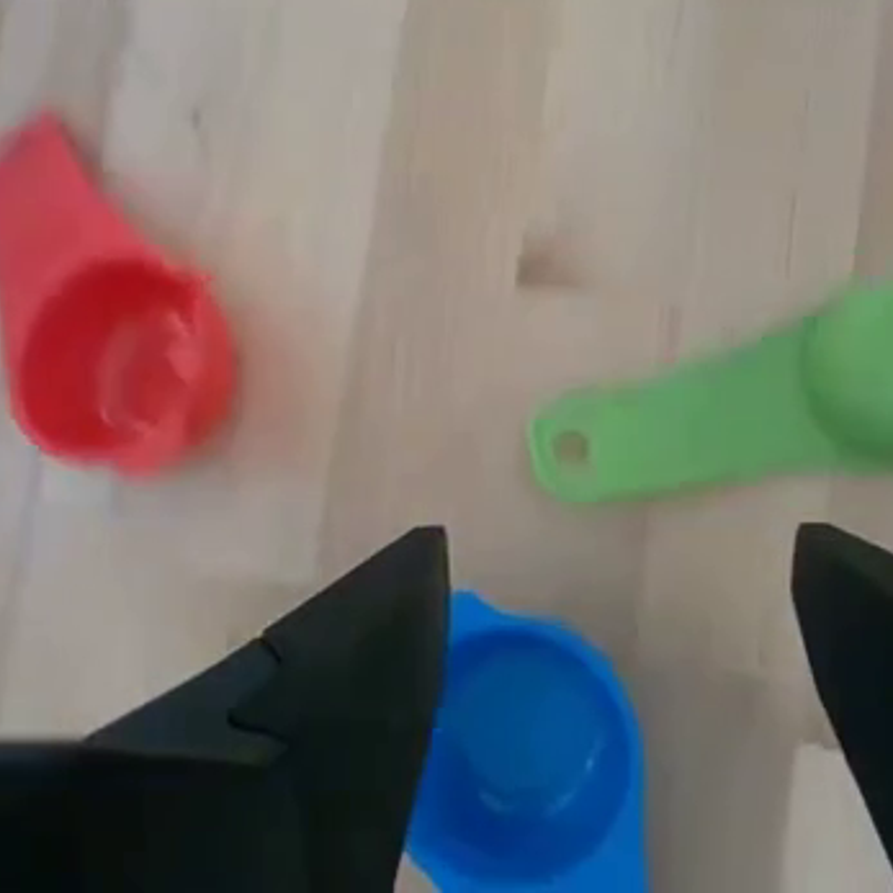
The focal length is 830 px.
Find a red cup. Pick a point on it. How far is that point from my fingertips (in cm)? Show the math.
Where the fingertips would meet: pixel (631, 571), depth ~ 10.9 cm
Red cup: pixel (119, 353), depth ~ 25.7 cm
Ahead = object depth - fingertip depth = 25.7 - 10.9 = 14.8 cm
Right of the fingertips ~ -14.5 cm
Down from the fingertips ~ -4.2 cm
Straight-line distance = sqrt(ahead**2 + right**2 + down**2) = sqrt(14.8**2 + (-14.5)**2 + (-4.2)**2) = 21.1 cm
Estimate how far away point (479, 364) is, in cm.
24.3
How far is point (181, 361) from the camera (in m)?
0.25
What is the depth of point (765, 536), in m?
0.23
